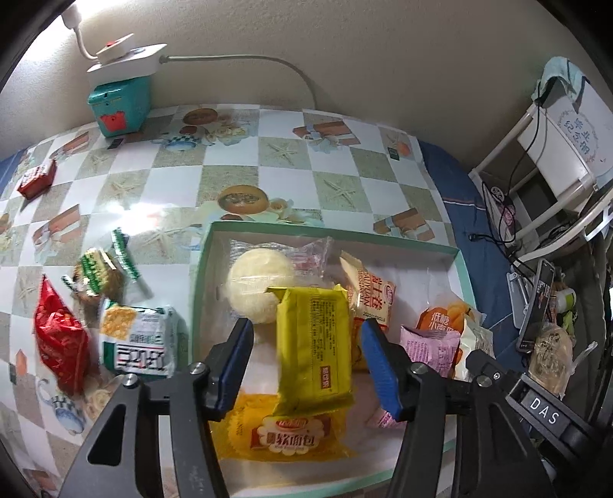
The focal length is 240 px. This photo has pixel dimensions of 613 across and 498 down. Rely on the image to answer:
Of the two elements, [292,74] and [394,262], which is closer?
[394,262]

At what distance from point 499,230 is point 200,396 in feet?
1.81

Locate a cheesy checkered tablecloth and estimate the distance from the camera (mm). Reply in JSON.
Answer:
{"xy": [238, 161], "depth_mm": 249}

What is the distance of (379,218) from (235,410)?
24.4 cm

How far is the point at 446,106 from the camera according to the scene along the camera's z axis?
0.32 meters

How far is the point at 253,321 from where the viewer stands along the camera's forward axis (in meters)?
0.16

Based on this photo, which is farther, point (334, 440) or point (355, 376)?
point (355, 376)

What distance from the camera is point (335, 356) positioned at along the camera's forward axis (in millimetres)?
139

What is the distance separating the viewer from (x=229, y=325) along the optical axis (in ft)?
0.57

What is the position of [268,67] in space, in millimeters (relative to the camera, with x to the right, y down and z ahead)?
(-53, -282, 249)

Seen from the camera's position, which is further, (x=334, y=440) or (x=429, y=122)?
(x=429, y=122)

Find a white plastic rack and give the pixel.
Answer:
[548,180]

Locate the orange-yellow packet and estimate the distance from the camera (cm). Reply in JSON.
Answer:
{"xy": [286, 437], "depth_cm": 11.6}

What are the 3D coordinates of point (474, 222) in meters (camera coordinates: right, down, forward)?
(0.306, -0.074, 0.343)

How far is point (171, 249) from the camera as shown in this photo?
18.9 centimetres

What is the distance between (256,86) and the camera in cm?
27.4

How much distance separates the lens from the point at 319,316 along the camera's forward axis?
0.464 ft

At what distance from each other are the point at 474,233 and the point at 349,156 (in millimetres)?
249

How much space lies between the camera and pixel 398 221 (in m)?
0.28

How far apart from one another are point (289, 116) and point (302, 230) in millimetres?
215
